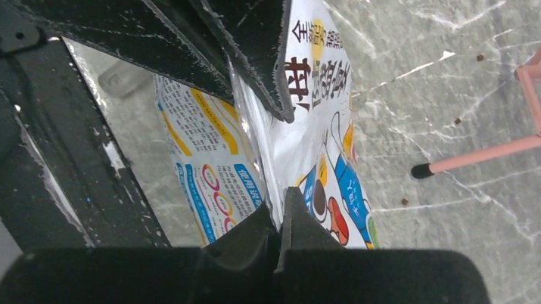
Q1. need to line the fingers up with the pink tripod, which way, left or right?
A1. right

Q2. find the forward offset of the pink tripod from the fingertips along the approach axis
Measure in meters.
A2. 0.271 m

